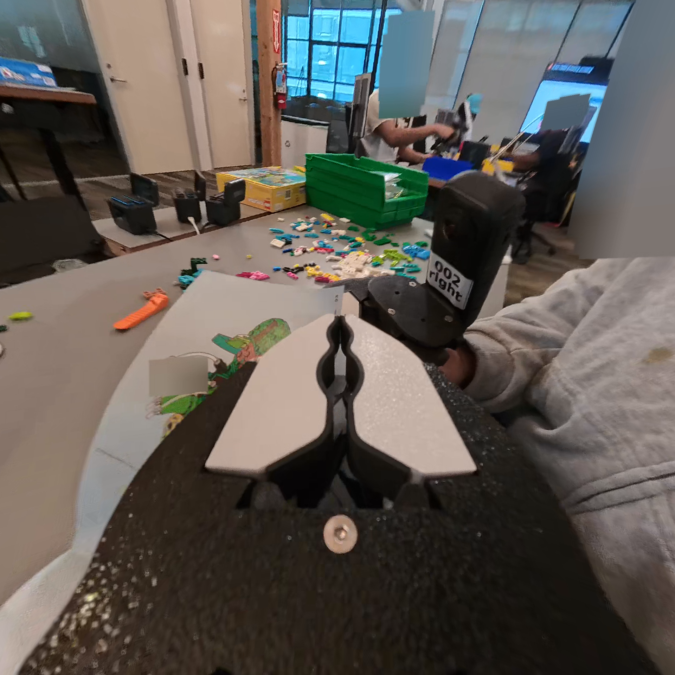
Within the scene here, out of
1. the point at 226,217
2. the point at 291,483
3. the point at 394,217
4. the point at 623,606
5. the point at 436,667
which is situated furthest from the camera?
the point at 394,217

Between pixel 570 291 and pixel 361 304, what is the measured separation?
0.813 ft

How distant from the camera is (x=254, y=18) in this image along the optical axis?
165.00 inches

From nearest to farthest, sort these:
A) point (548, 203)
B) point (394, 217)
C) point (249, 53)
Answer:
point (394, 217), point (548, 203), point (249, 53)

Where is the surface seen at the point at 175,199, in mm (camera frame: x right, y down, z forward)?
(-334, -285, 583)

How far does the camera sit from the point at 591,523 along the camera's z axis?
19.4cm

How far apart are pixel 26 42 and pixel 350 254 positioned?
4.095 metres

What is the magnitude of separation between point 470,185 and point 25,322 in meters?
0.456

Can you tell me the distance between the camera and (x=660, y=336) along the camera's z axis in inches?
7.67

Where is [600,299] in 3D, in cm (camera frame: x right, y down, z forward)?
(23.1, -3.4, 24.9)

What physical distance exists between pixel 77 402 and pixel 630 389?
0.432 metres

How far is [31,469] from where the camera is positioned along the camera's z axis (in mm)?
203

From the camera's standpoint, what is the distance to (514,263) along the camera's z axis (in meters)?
2.801

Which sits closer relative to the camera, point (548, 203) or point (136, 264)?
point (136, 264)

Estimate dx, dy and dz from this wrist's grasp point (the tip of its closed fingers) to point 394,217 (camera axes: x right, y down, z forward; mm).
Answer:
(150, -303, 595)

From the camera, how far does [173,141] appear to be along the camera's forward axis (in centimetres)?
374.7

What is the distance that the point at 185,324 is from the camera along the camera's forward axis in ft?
0.522

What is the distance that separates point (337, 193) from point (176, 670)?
33.08 inches

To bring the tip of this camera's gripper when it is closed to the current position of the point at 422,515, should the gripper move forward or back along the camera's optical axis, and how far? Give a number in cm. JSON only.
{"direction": "back", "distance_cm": 9.2}

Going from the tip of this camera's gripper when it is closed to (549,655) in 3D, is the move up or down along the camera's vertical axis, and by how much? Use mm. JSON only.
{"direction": "down", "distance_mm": 52}

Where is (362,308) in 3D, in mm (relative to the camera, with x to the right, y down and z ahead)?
(18, -20, 202)

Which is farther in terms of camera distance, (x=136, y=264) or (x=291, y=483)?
(x=136, y=264)

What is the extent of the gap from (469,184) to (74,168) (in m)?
4.470

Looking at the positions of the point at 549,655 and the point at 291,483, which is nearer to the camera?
the point at 549,655

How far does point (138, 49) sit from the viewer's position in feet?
10.137

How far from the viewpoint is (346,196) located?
744mm

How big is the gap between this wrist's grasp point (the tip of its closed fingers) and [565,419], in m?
0.223
